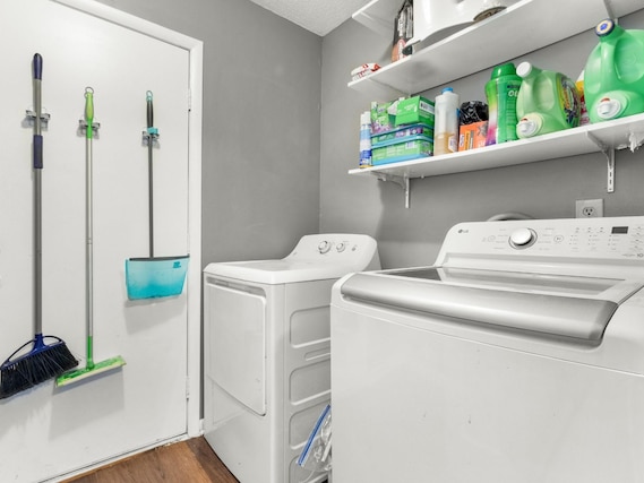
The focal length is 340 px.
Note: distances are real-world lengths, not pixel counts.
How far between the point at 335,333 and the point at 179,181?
1.27 metres

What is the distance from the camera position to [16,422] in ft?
4.69

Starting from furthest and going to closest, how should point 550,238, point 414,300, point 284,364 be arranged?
point 284,364
point 550,238
point 414,300

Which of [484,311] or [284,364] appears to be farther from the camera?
[284,364]

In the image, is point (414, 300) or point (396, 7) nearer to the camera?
point (414, 300)

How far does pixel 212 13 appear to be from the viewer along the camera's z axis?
1921mm

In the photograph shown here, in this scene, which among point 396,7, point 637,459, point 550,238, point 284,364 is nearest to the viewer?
point 637,459

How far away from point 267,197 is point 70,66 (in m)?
1.12

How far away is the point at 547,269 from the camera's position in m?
1.12

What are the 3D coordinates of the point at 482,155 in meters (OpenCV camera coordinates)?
(0.64, -0.34, 1.35)

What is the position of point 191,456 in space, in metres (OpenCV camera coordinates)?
(-0.65, 1.08, 1.72)

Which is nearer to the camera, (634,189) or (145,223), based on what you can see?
(634,189)

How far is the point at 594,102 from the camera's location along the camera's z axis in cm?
103

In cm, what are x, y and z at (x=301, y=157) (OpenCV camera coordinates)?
(-14, -57, 235)

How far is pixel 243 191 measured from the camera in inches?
81.4

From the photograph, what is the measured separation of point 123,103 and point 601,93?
6.33ft

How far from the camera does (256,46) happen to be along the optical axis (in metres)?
2.11

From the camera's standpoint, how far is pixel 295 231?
2.31m

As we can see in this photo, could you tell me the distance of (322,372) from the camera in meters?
1.51

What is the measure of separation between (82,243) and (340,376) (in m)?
1.31

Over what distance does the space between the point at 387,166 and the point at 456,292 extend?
95 cm

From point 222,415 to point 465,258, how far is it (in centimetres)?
136

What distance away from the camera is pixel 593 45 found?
1.27 metres
